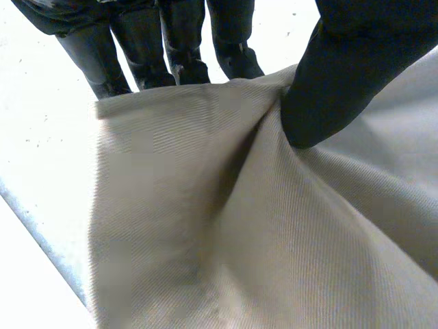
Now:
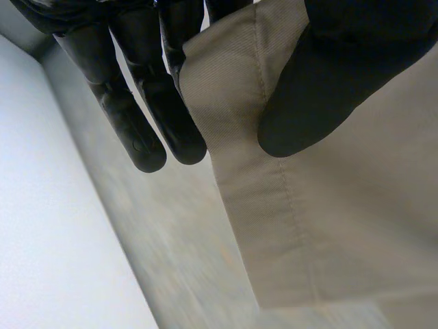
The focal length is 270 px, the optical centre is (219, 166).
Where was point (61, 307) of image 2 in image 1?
out of view
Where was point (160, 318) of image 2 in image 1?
[46, 246]
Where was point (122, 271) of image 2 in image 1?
[1, 212]
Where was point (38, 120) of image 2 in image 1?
out of view
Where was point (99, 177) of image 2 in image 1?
out of view
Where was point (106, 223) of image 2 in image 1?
out of view
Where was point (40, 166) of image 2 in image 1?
out of view
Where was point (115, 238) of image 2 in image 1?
out of view
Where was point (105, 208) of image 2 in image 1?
out of view
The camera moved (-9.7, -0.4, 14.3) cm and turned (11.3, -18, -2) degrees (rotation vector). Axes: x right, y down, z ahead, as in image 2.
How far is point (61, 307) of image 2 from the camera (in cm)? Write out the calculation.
Match in image 1: out of view, so can't triangulate
Depth by eye ≈ 44.2 cm
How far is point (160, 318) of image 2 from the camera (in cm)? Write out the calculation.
Match in image 1: (46, 246)
Lens distortion: small
Corrected for the turn = (46, 246) rotated by (-11.3, 18, 2) degrees = (137, 288)
Parallax in y = 288 − 318 = -30 px
Pixels from centre = 288 − 166 = 122 px
Depth = (focal length × move down − pixels from centre × move ahead) / parallax = (270 × (-0.4) − 122 × 14.3) / (-30) = (-108 − 1744.6) / (-30) = -1852.6 / (-30) = 61.8 cm
